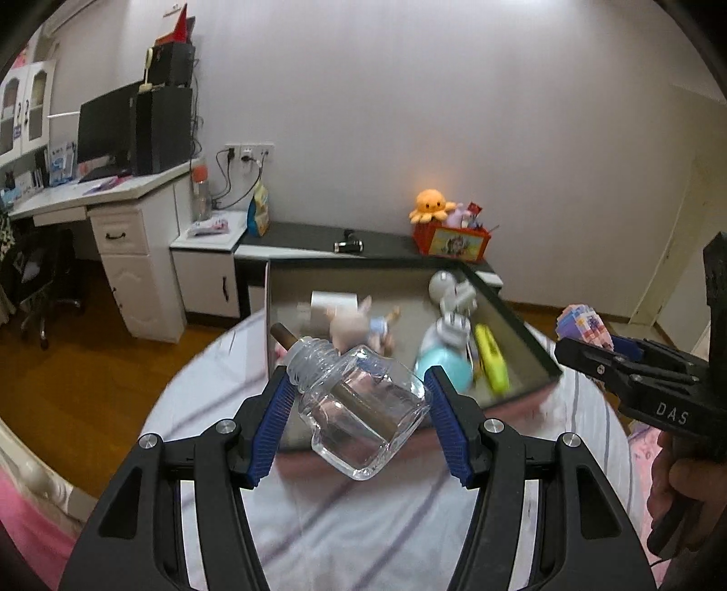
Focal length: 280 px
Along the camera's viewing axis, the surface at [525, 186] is 1.268 meters out.
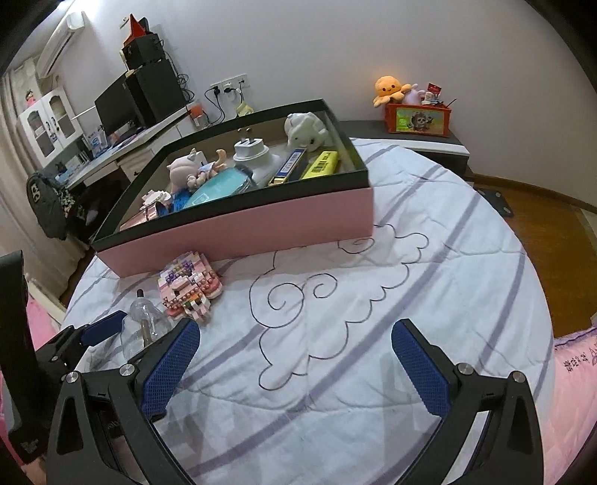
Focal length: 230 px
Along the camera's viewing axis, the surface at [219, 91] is 1.076 meters out.
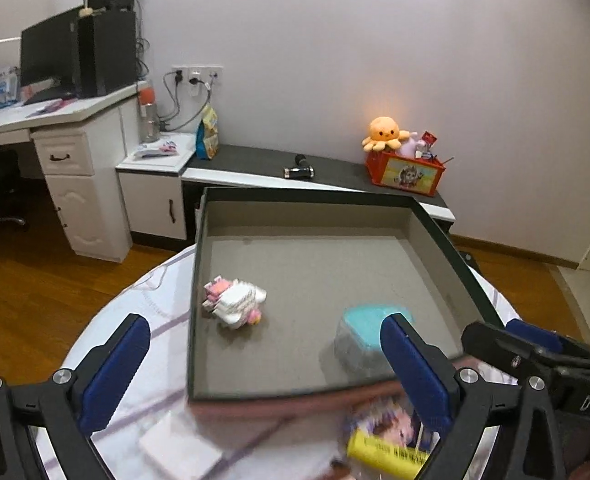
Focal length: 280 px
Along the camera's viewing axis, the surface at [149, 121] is 1.094 meters out.
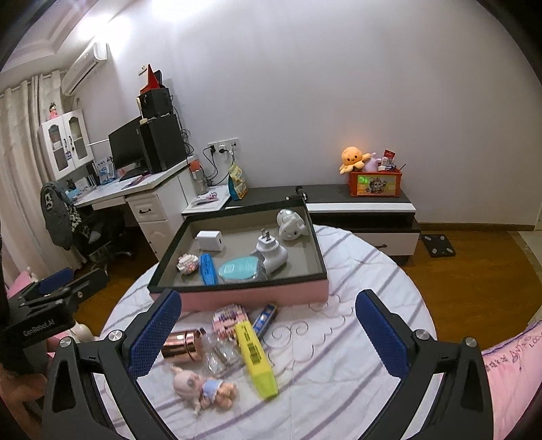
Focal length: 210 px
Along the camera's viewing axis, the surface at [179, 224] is 1.334 meters out.
